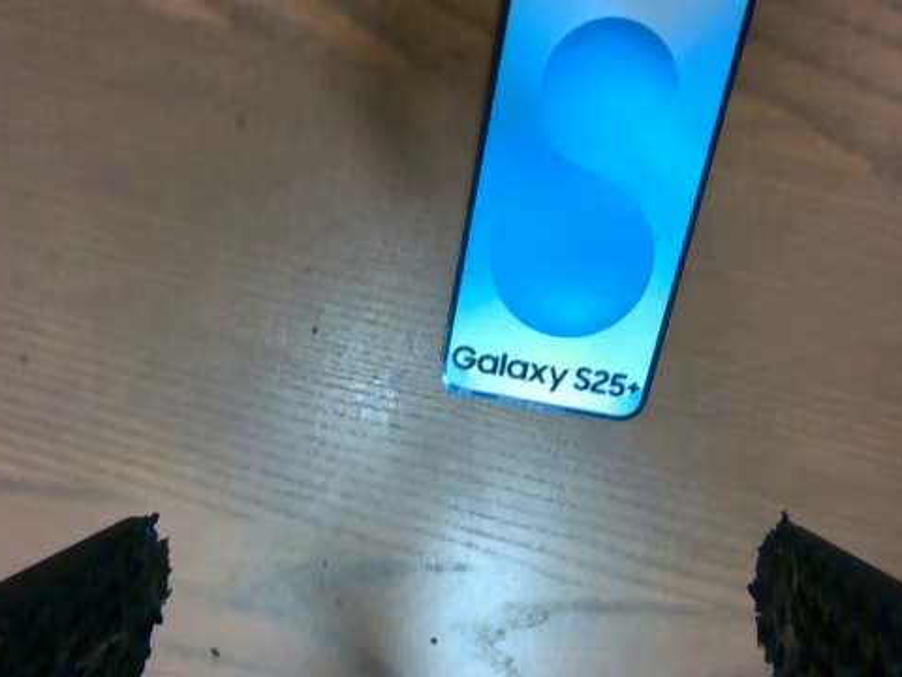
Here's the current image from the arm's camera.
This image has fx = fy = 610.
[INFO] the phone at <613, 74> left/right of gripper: Right
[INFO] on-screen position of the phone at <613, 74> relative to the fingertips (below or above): Above
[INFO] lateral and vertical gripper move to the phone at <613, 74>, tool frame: Right by 4.7 cm; up by 6.3 cm
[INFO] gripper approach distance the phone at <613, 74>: 13.7 cm
